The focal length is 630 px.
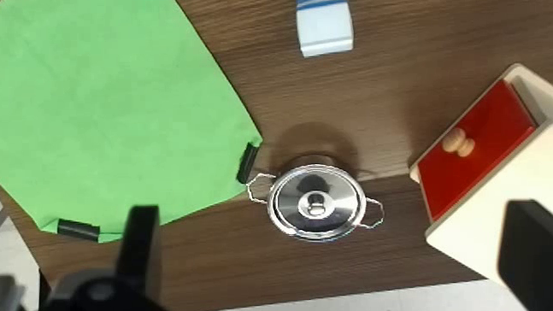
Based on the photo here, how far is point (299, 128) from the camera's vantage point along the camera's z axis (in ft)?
2.095

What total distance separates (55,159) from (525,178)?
1.530 ft

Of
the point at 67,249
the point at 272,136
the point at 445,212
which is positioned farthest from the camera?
the point at 67,249

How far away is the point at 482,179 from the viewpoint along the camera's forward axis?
1.738ft

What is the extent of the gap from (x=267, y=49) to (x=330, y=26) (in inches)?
4.37

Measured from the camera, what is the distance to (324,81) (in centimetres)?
60.7

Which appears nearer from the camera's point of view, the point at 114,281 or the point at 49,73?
the point at 114,281

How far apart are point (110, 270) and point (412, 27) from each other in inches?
18.17

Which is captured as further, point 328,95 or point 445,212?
point 328,95

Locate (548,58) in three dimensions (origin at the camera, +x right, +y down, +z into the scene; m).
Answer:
(0.241, -0.087, 0.582)

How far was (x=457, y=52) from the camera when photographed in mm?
583

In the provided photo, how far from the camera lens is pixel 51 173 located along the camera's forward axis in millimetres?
683

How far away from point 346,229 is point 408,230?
0.243ft

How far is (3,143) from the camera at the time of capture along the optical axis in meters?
0.662

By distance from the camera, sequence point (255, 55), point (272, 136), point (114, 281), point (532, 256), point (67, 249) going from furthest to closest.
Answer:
1. point (67, 249)
2. point (272, 136)
3. point (255, 55)
4. point (532, 256)
5. point (114, 281)

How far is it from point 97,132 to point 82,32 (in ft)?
0.368

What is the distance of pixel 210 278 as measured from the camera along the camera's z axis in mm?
772

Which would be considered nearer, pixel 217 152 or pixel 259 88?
pixel 259 88

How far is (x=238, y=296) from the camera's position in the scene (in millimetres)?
791

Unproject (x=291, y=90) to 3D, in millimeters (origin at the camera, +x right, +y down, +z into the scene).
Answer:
(13, -64, 614)

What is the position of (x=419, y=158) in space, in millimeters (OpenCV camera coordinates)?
(144, 3, 651)

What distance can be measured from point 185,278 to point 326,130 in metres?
0.280

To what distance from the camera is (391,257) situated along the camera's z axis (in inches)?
28.80
